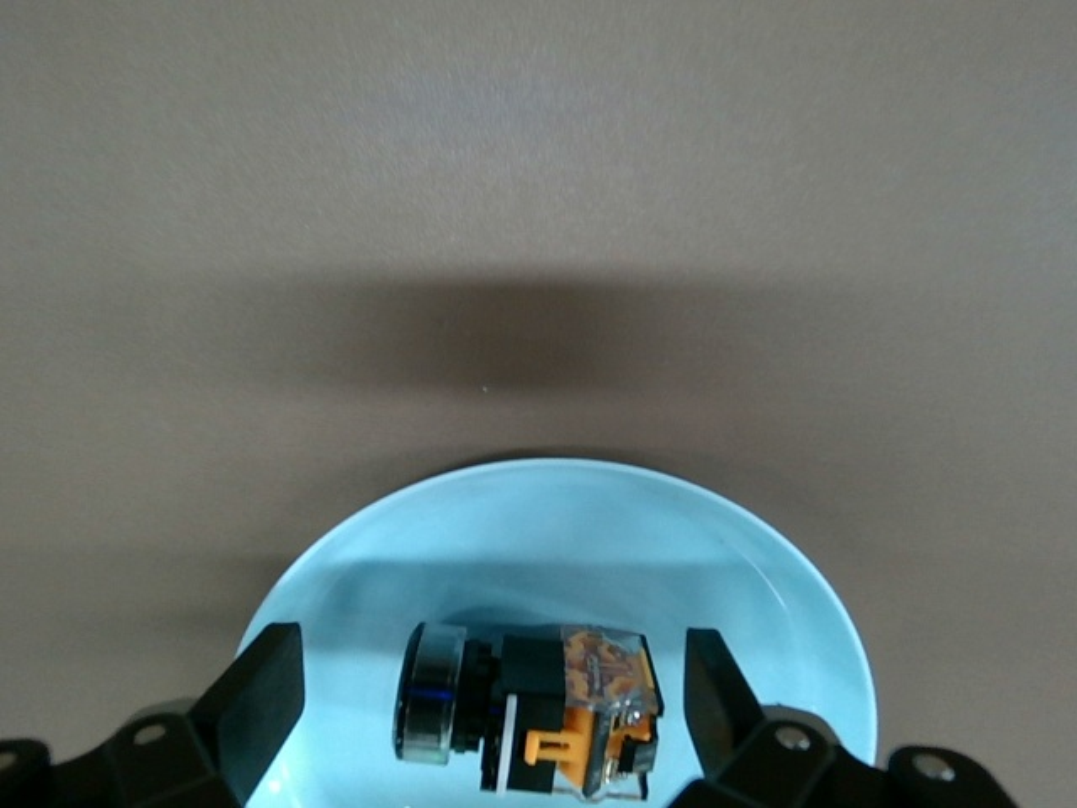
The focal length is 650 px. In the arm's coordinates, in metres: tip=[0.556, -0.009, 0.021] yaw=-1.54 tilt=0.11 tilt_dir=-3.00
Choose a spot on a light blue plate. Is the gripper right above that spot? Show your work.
Light blue plate: pixel (556, 505)
Where the gripper would land: (503, 593)
Error right in the picture: about 0.016 m
Error up in the picture: about 0.028 m
Picture right, in the arm's axes = (cos(yaw), sin(yaw)) = (cos(-1.54), sin(-1.54)) = (0.031, -1.000)
Picture up, in the arm's axes = (-sin(yaw), cos(yaw)) = (1.000, 0.031)
Move = error right * picture right + error up * picture up = 0.016 * (0.031, -1.000) + 0.028 * (1.000, 0.031) = (0.028, -0.015) m
New position = tip + move = (0.556, -0.009) + (0.028, -0.015) = (0.584, -0.024) m
Length of the move = sqrt(0.028^2 + (-0.015)^2) = 0.032 m
Lined up (within 0.02 m)? 0.032 >= 0.02, so no
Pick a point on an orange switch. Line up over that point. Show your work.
Orange switch: pixel (530, 716)
Where the gripper would land: (503, 593)
Error right in the picture: about 0.008 m
Error up in the picture: about -0.016 m
Picture right, in the arm's axes = (cos(yaw), sin(yaw)) = (cos(-1.54), sin(-1.54)) = (0.031, -1.000)
Picture up, in the arm's axes = (-sin(yaw), cos(yaw)) = (1.000, 0.031)
Move = error right * picture right + error up * picture up = 0.008 * (0.031, -1.000) + (-0.016) * (1.000, 0.031) = (-0.016, -0.008) m
New position = tip + move = (0.556, -0.009) + (-0.016, -0.008) = (0.540, -0.017) m
Length of the move = sqrt((-0.016)^2 + (-0.008)^2) = 0.018 m
Already lined up (within 0.02 m)? 0.018 < 0.02, so yes
